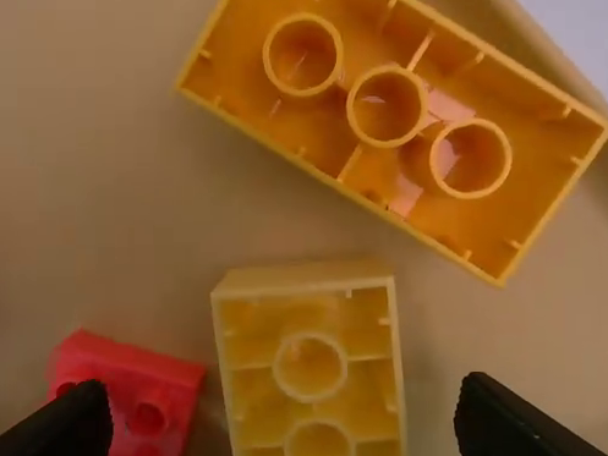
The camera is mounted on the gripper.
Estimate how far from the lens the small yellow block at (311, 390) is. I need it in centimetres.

8

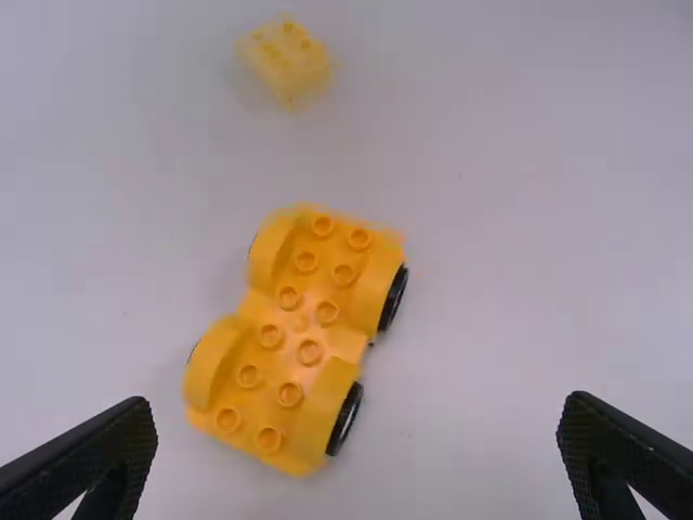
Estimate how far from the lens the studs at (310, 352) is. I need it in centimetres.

16

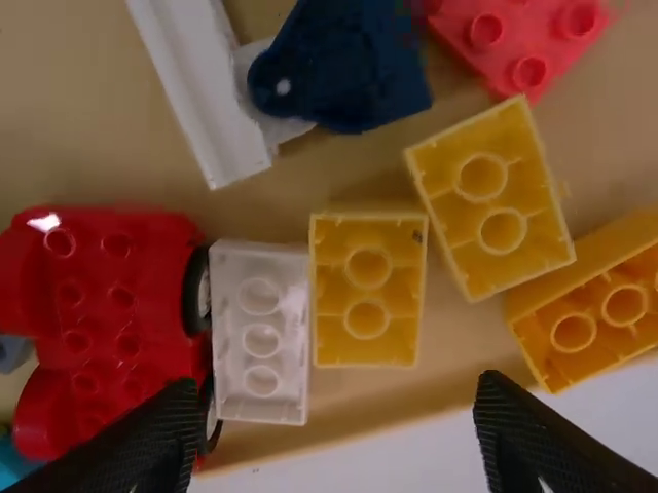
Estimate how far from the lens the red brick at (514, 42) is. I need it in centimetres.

10

